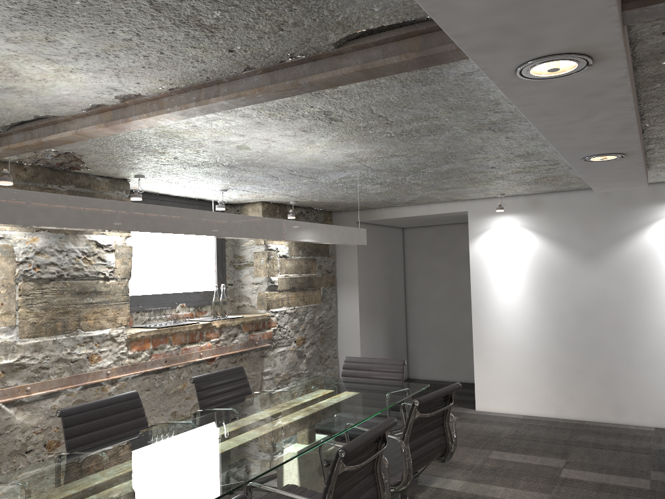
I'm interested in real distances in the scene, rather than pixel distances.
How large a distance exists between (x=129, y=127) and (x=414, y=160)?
192 cm

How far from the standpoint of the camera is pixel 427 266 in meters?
7.57

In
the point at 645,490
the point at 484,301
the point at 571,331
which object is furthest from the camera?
the point at 484,301

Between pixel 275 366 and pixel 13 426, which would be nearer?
pixel 13 426

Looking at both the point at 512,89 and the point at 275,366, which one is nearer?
the point at 512,89

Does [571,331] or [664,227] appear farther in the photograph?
[571,331]

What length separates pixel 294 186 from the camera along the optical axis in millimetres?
4638

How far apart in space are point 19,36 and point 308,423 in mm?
2044

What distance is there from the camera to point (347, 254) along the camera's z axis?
21.7 ft

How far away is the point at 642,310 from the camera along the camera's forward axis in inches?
202

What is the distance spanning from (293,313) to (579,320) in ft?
9.02

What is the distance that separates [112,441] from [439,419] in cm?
164

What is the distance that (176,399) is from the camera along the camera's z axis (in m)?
4.42

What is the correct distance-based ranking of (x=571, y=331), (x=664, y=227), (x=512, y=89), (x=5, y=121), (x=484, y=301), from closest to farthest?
(x=512, y=89) < (x=5, y=121) < (x=664, y=227) < (x=571, y=331) < (x=484, y=301)

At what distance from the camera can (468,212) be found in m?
5.92

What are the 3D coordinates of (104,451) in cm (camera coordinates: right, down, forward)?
(-98, 87, 247)

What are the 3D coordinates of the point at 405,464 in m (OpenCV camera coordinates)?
(0.34, 1.01, 2.71)

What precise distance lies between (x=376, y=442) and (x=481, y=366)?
12.2 ft

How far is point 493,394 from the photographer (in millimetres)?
5763

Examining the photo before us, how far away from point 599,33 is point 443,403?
2139mm

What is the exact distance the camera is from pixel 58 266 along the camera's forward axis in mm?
3591

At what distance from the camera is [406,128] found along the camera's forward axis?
2.86 m

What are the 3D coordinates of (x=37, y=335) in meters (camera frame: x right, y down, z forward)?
(-1.77, 0.52, 3.46)
